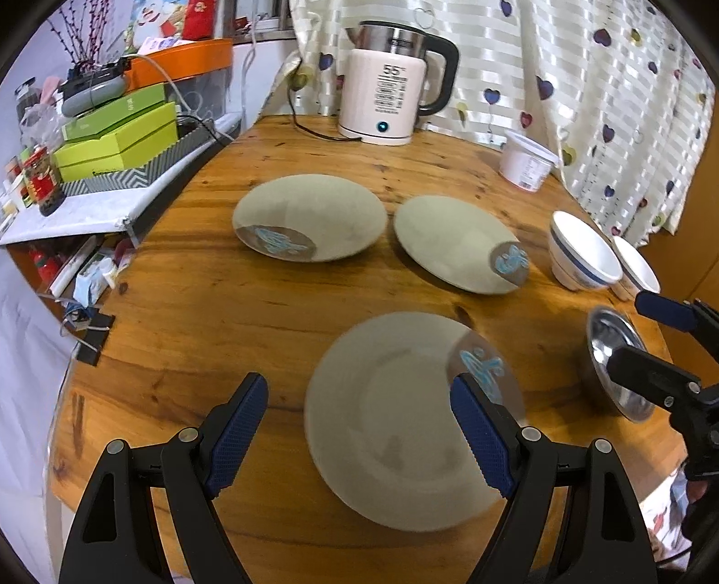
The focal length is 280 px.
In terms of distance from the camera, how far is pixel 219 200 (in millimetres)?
293

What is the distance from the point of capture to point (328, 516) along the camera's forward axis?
4.76 inches

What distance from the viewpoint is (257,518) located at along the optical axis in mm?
113

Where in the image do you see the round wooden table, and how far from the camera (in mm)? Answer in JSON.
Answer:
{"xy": [199, 316], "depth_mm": 193}

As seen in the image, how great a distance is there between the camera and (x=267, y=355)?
0.599ft

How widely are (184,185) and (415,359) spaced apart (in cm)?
48.7

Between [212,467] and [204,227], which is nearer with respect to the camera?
[212,467]

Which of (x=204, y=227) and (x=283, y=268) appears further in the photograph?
(x=204, y=227)

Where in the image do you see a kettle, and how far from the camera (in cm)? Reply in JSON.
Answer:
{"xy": [390, 84], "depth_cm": 37.0}

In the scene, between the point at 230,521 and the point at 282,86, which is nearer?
the point at 230,521

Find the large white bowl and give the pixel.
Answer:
[582,252]

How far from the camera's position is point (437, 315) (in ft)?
0.674

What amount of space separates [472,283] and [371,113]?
36.0cm

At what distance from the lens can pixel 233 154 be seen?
1.248 ft

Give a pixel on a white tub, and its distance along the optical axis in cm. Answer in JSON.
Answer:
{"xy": [527, 161], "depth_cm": 39.7}

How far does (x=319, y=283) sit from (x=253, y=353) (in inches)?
3.14

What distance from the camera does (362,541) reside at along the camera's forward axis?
0.112m

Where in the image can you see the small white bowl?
[637, 275]

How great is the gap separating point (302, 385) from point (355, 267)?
11.5cm

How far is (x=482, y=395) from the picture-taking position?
92 mm

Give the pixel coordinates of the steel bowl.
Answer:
(602, 336)

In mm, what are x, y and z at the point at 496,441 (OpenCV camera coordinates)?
(42, 46, 70)

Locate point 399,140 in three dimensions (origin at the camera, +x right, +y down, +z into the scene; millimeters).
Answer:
(74, -280, 459)
